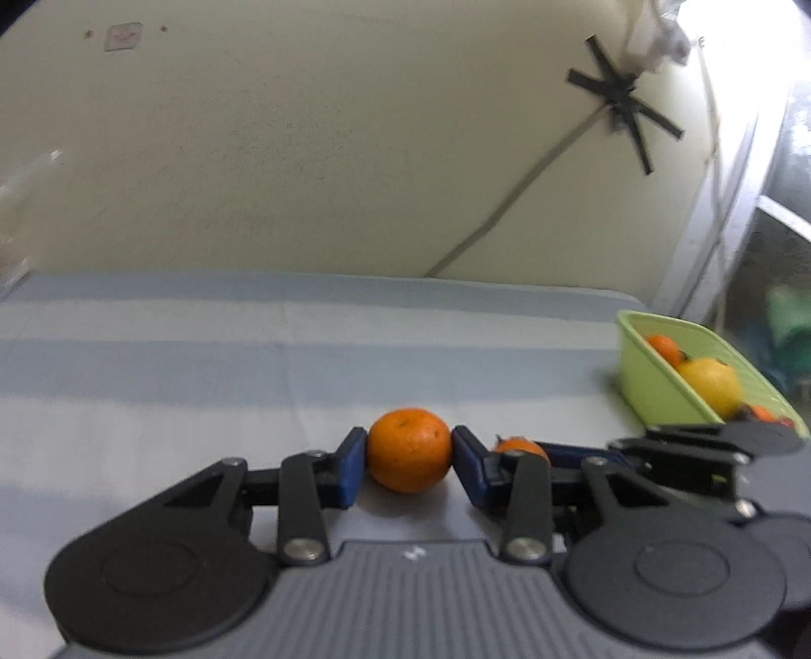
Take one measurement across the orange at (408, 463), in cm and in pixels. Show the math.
Real size ≈ 3.4 cm
Edges: (408, 494), (410, 407)
Apparent size = sqrt((410 - 408)^2 + (494 - 407)^2) = 87 px
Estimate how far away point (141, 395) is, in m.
0.162
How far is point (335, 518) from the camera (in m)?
0.139
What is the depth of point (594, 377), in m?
0.278
